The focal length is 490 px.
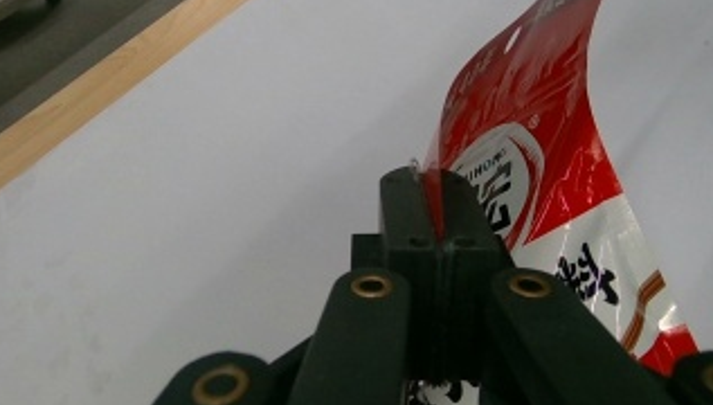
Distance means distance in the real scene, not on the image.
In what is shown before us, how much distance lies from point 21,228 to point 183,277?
132mm

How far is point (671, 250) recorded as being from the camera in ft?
0.81

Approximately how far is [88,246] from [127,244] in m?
0.03

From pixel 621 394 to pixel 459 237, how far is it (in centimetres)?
3.6

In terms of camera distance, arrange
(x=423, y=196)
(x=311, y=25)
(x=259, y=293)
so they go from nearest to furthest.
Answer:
1. (x=423, y=196)
2. (x=259, y=293)
3. (x=311, y=25)

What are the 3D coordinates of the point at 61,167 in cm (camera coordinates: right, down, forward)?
(-21.2, -2.5, 35.5)

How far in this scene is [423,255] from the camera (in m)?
0.08

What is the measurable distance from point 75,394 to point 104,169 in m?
0.15

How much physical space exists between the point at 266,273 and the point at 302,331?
42 mm

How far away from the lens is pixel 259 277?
0.927ft

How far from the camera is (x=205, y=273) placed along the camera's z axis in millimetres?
290

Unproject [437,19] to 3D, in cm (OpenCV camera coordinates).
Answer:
(6.3, -14.2, 36.9)

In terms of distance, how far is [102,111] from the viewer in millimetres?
379

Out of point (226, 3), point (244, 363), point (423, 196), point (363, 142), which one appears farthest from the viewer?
point (226, 3)

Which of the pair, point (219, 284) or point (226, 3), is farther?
point (226, 3)

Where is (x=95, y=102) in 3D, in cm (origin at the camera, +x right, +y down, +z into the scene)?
(-22.1, -8.5, 41.4)

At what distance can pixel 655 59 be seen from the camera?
313 mm

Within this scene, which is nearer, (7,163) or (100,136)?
(100,136)

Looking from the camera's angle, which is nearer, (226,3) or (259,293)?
(259,293)

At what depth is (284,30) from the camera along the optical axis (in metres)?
0.39

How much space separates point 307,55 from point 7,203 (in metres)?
0.24

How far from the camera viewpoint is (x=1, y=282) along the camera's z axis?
312mm

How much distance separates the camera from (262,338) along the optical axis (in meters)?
0.26
